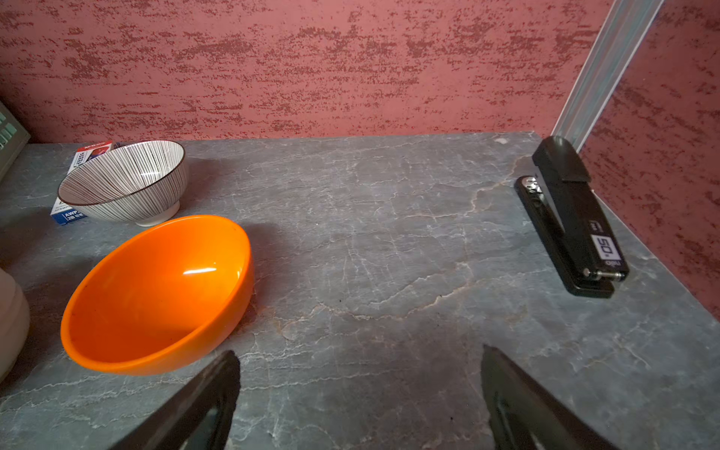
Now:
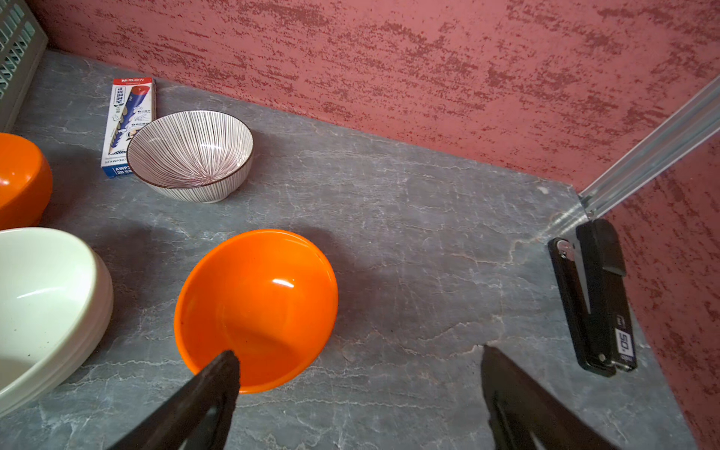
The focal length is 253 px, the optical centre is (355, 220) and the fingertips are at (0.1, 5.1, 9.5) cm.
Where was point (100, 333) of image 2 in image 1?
[10, 360]
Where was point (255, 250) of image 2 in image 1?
[170, 240]
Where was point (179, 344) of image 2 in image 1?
[66, 346]
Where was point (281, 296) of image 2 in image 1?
[194, 281]
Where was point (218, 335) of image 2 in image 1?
[121, 332]
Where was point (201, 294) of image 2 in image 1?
[102, 293]
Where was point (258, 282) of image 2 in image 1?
[171, 272]
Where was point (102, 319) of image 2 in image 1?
[9, 344]
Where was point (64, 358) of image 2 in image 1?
out of view
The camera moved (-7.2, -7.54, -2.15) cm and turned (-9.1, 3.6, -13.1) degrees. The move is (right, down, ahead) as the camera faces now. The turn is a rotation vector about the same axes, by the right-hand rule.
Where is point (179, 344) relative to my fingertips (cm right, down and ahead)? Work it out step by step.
In image 1: (66, 346)
Lens distortion: small
With the camera's turn undone = (66, 346) rotated by (9.1, -3.6, 13.1) degrees = (23, 236)
Shift in x = 23 - 179 = -156 px
Pixels from centre = 23 - 355 = -332 px
Depth = (focal length * move right - pixels from centre * move ahead) / shift = (253 * (-7.2) - (-332) * (-2.15)) / (-156) = (-1821.6 - 713.8) / (-156) = -2535.4 / (-156) = 16.3 cm
Right of the camera: about -11.4 cm
Down from the camera: about 7.4 cm
Offset = (right, down, depth) - fingertips = (-11.4, 7.4, 16.3) - (0.1, 5.1, 9.5) = (-11.5, 2.3, 6.8) cm
Between the fingers? no
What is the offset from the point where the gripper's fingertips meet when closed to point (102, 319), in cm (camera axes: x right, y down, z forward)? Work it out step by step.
In image 1: (9, 344)
Lens distortion: small
With the camera's turn undone = (9, 344) rotated by (9.1, -3.6, 13.1) degrees = (-41, 222)
Shift in x = -41 - 102 = -143 px
Pixels from centre = -41 - 355 = -396 px
Depth = (focal length * move right - pixels from centre * move ahead) / shift = (253 * (-7.2) - (-396) * (-2.15)) / (-143) = (-1821.6 - 851.4) / (-143) = -2673 / (-143) = 18.7 cm
Right of the camera: about -18.8 cm
Down from the camera: about 6.9 cm
Offset = (right, down, depth) - fingertips = (-18.8, 6.9, 18.7) - (0.1, 5.1, 9.5) = (-18.9, 1.8, 9.2) cm
Between the fingers? no
